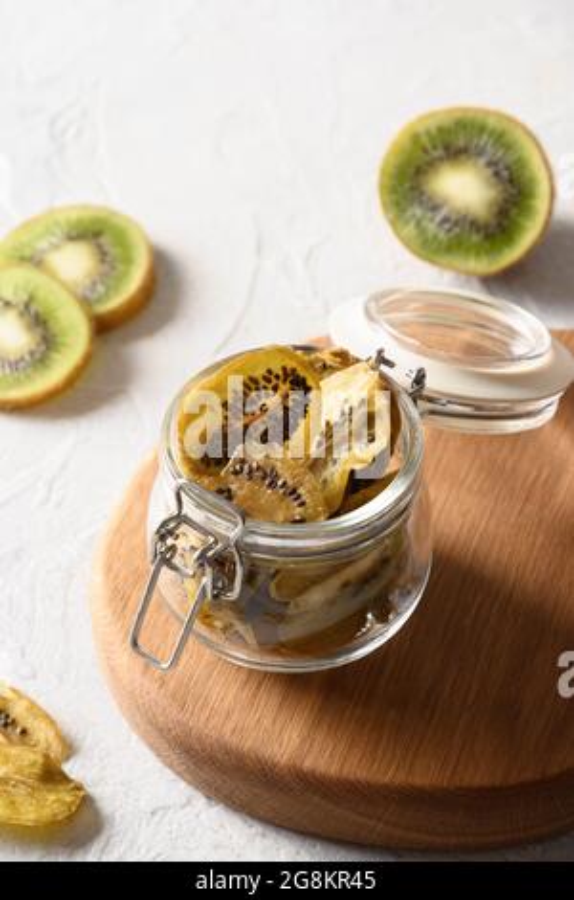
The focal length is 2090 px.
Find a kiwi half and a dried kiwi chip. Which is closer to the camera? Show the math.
Kiwi half: pixel (467, 190), depth ≈ 78.0 cm
Dried kiwi chip: pixel (339, 424), depth ≈ 56.6 cm
Compare the depths: 56.6 < 78.0
Closer to the camera: dried kiwi chip
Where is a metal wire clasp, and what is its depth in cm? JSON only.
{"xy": [188, 569], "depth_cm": 57.0}
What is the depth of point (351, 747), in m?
0.584
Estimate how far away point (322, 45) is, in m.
0.888
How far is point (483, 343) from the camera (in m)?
0.672
